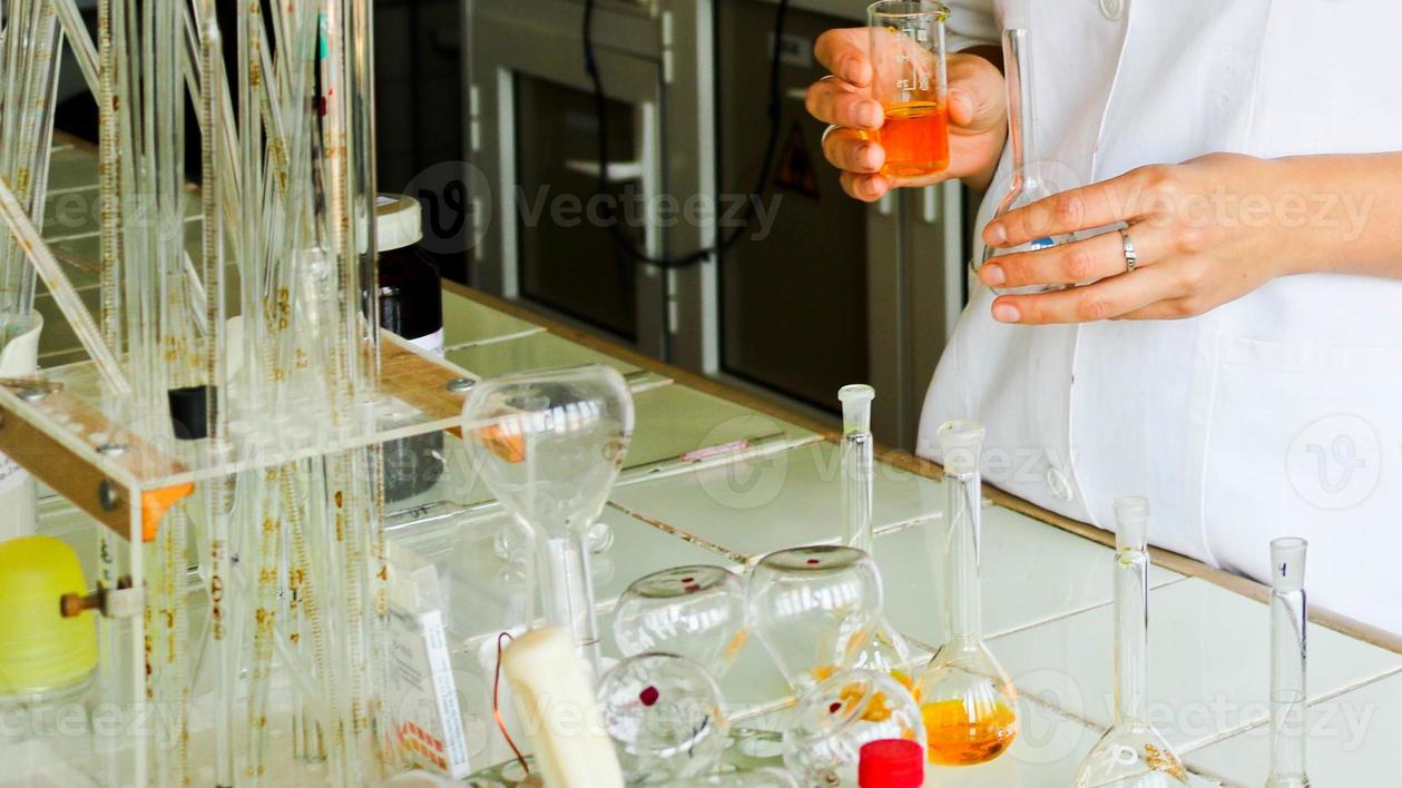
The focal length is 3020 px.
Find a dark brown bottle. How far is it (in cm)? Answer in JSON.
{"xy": [411, 324], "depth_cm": 161.5}
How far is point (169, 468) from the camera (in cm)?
122.7
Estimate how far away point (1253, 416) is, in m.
1.620
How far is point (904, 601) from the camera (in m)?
1.514
